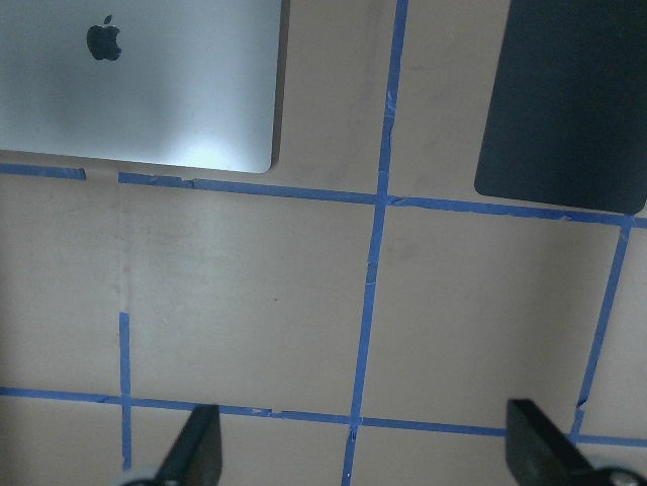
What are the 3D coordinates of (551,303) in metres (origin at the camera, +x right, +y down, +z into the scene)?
(0.223, 0.064, 0.469)

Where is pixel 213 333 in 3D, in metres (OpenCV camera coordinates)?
(-0.119, 0.096, 0.479)

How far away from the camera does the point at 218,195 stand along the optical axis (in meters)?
0.444

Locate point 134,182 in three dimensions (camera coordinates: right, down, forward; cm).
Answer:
(-18.4, -5.4, 44.2)

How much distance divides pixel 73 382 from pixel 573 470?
0.515 meters

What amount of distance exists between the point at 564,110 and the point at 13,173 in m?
0.515

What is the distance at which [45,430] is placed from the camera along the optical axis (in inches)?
20.01

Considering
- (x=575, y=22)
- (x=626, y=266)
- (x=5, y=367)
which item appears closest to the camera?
(x=575, y=22)

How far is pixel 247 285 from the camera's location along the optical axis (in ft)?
1.530

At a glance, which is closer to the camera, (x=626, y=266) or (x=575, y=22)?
(x=575, y=22)

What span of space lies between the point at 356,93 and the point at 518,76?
0.144 meters

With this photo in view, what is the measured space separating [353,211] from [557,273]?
21.2cm

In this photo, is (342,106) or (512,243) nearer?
(342,106)

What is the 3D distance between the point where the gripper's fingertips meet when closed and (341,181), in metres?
0.304

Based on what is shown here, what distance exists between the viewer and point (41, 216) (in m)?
0.450

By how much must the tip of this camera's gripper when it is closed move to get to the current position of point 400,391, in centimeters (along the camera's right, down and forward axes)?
(6.4, 10.0, 33.4)

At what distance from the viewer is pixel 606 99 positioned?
41.7cm

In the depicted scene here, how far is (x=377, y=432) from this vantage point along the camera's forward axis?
0.506 meters

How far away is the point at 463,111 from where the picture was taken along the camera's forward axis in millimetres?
424

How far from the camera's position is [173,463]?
11.2 centimetres

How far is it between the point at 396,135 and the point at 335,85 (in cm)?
7.2

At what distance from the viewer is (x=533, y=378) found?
489mm

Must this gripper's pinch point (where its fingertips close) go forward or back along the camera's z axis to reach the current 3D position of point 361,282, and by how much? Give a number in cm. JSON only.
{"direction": "forward", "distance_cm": 30.5}

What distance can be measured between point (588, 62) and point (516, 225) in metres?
0.156

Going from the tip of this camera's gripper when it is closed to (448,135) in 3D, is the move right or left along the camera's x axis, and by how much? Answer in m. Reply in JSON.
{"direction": "right", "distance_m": 0.098}

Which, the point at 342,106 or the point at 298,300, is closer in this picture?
the point at 342,106

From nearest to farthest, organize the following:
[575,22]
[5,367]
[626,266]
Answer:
[575,22]
[626,266]
[5,367]
